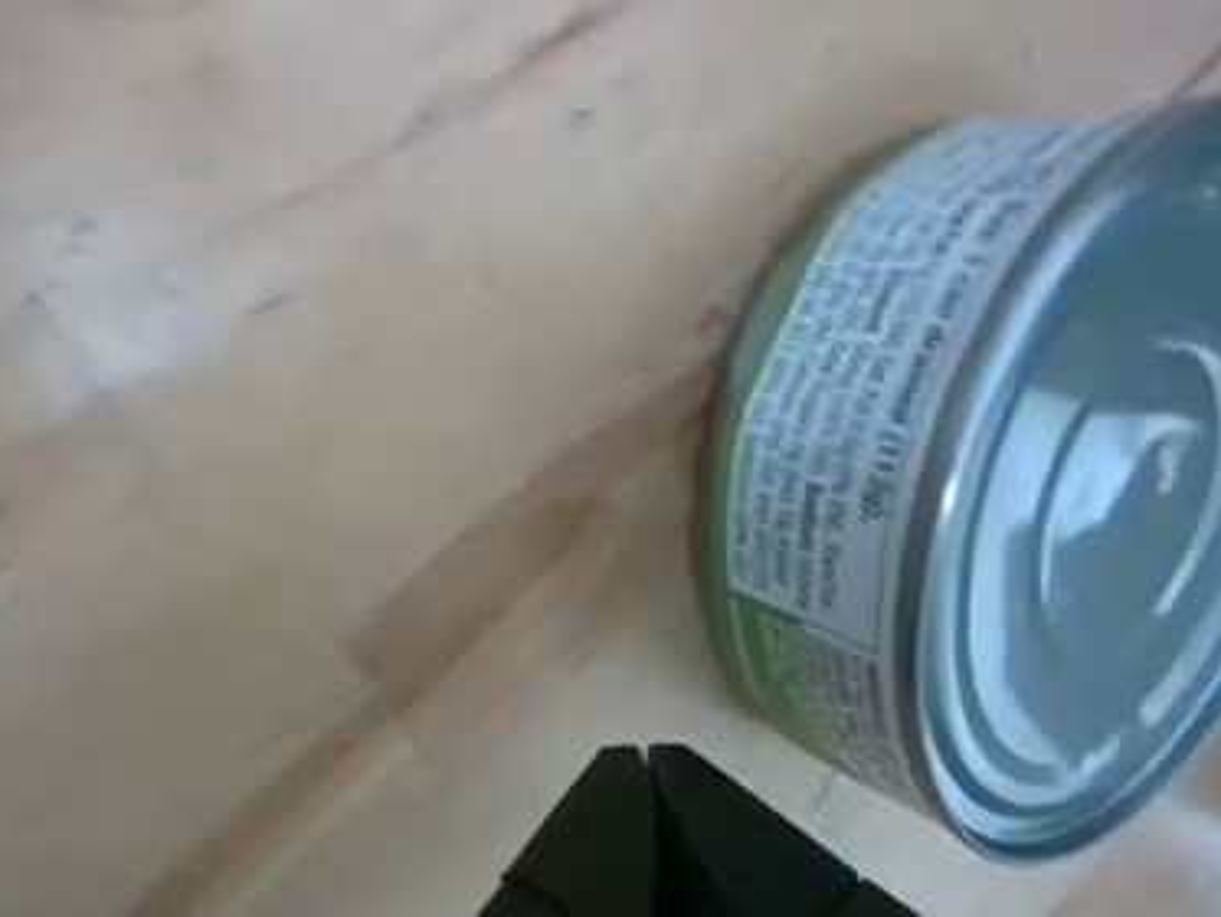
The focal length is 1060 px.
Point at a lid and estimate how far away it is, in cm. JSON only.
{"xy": [1150, 391], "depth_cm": 11.0}
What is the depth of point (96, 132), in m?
0.077
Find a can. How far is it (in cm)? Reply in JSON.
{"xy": [1036, 404], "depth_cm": 9.6}
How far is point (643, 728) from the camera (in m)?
0.129
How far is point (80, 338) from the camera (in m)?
0.080
